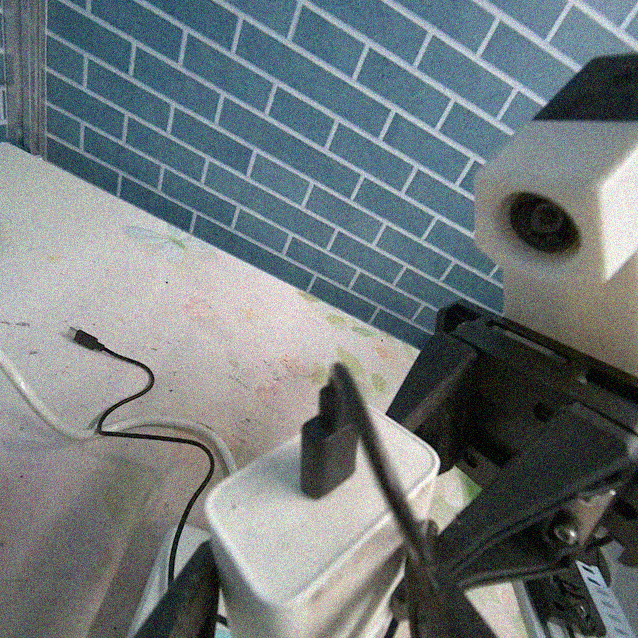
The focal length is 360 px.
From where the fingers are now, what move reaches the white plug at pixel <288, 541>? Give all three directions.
0.4 cm to the left, 2.2 cm up, 1.2 cm back
